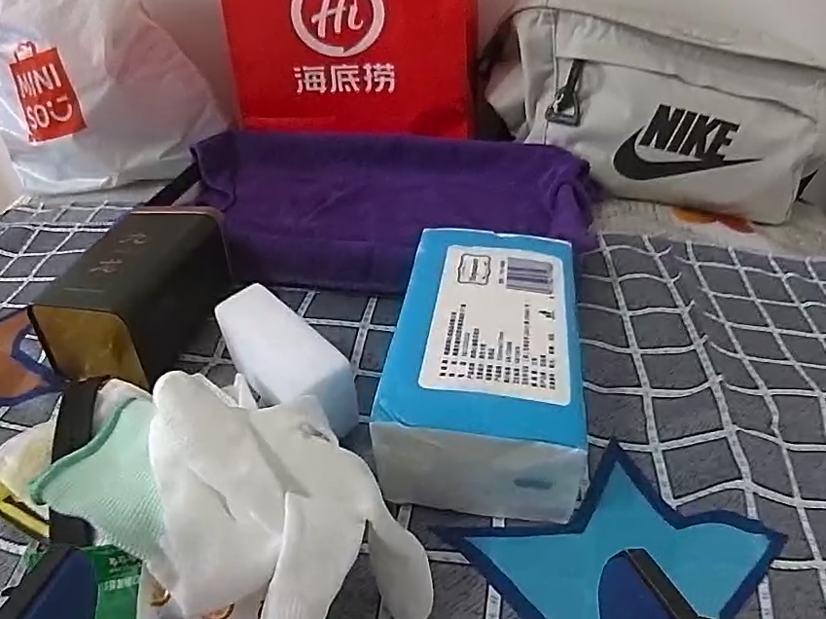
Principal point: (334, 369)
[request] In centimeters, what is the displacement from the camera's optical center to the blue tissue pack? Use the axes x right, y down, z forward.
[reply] (5.3, 0.8, 23.8)
